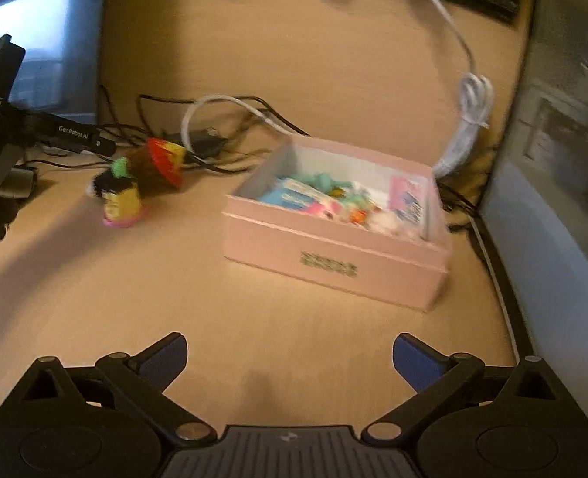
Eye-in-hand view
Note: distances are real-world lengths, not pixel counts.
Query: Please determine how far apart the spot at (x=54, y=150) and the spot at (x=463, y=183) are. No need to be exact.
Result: 72cm
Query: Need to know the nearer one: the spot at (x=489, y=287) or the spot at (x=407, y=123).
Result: the spot at (x=489, y=287)
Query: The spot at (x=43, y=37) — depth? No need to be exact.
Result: 32cm
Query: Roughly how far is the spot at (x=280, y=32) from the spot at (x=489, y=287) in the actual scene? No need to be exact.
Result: 42cm
